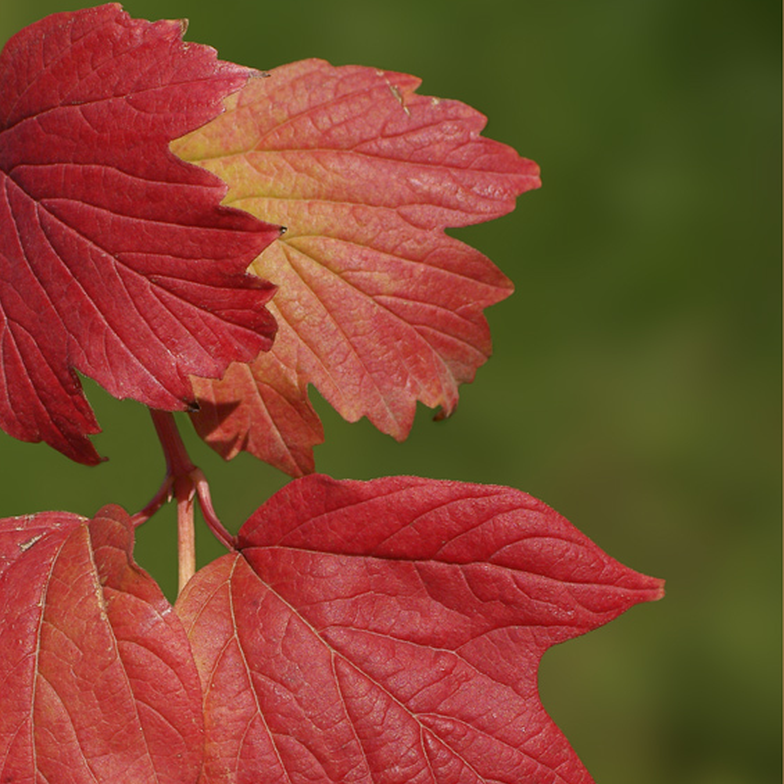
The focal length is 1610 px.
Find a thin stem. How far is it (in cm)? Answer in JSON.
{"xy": [183, 496], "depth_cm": 16.3}
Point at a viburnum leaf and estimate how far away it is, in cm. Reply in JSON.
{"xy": [38, 743], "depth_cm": 14.7}
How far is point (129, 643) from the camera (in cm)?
14.7
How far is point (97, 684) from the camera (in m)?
0.15
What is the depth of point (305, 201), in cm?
16.2
